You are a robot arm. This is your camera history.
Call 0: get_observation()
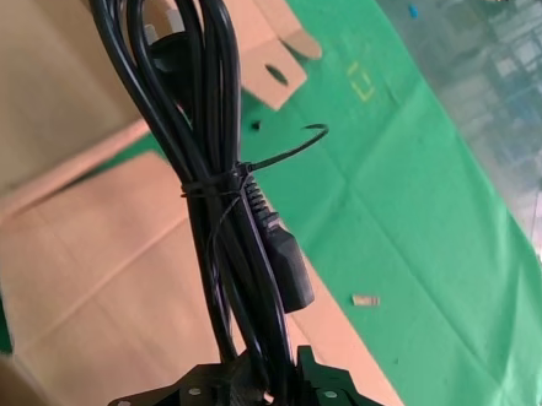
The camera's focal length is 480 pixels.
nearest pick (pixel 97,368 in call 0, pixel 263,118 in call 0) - Pixel 97,368 in call 0
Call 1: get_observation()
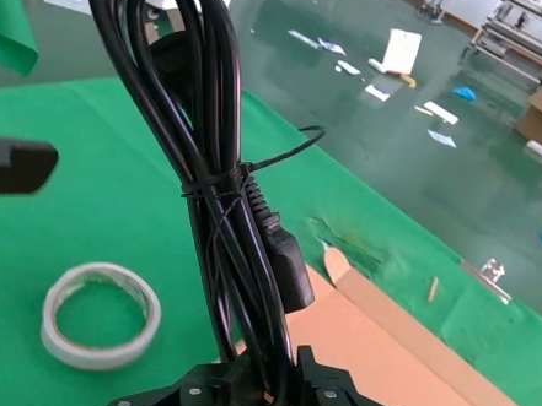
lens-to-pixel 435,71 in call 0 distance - 117.3 in
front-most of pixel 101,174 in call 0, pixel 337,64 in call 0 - Pixel 101,174 in call 0
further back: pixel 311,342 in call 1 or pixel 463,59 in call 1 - Pixel 463,59 in call 1
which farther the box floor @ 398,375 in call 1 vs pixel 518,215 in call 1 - Pixel 518,215 in call 1
